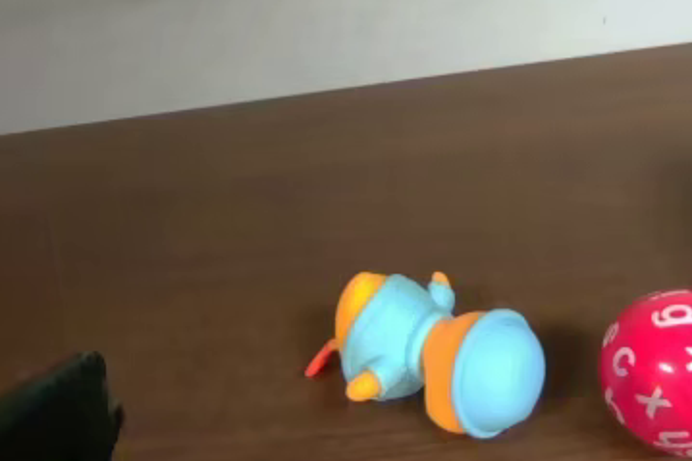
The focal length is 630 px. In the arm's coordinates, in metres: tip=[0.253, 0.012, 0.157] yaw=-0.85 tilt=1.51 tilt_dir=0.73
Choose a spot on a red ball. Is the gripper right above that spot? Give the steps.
Red ball: at (667, 338)
Spot straight below the gripper: below the image
Offset right in the image: about 0.079 m
Offset up in the image: about 0.106 m
Image right, in the arm's axes = (cos(yaw), sin(yaw)) = (cos(-0.85), sin(-0.85)) = (0.660, -0.751)
Image up, in the arm's axes = (-sin(yaw), cos(yaw)) = (0.751, 0.660)
Move = offset right * image right + offset up * image up = 0.079 * (0.660, -0.751) + 0.106 * (0.751, 0.660) = (0.132, 0.011) m
Goal = tip + move = (0.253, 0.012) + (0.132, 0.011) = (0.385, 0.023) m
Length of the move = sqrt(0.132^2 + 0.011^2) = 0.132 m
Lined up (within 0.02 m)? 0.132 >= 0.02, so no
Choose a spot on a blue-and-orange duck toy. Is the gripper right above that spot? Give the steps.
Blue-and-orange duck toy: at (469, 357)
Spot straight below the gripper: below the image
Offset right in the image: about 0.003 m
Offset up in the image: about 0.114 m
Image right, in the arm's axes = (cos(yaw), sin(yaw)) = (cos(-0.85), sin(-0.85)) = (0.660, -0.751)
Image up, in the arm's axes = (-sin(yaw), cos(yaw)) = (0.751, 0.660)
Move = offset right * image right + offset up * image up = 0.003 * (0.660, -0.751) + 0.114 * (0.751, 0.660) = (0.088, 0.073) m
Goal = tip + move = (0.253, 0.012) + (0.088, 0.073) = (0.341, 0.085) m
Length of the move = sqrt(0.088^2 + 0.073^2) = 0.114 m
Lined up (within 0.02 m)? 0.114 >= 0.02, so no
